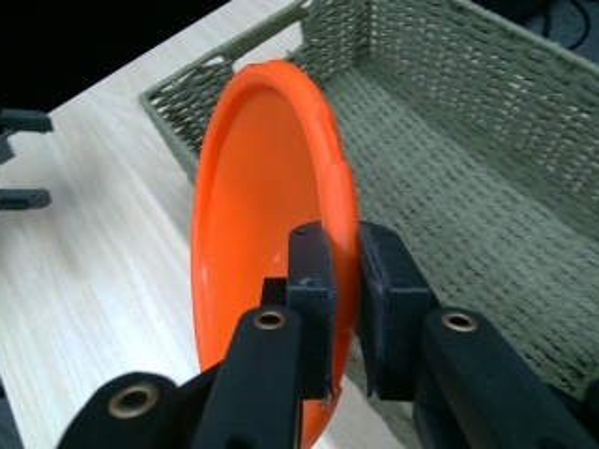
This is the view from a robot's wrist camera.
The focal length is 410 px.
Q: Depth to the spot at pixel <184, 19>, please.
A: 761 mm
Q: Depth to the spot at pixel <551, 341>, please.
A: 310 mm
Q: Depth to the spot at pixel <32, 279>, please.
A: 418 mm
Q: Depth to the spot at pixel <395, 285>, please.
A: 73 mm
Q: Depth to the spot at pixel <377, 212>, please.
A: 385 mm
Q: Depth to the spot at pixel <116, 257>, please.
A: 414 mm
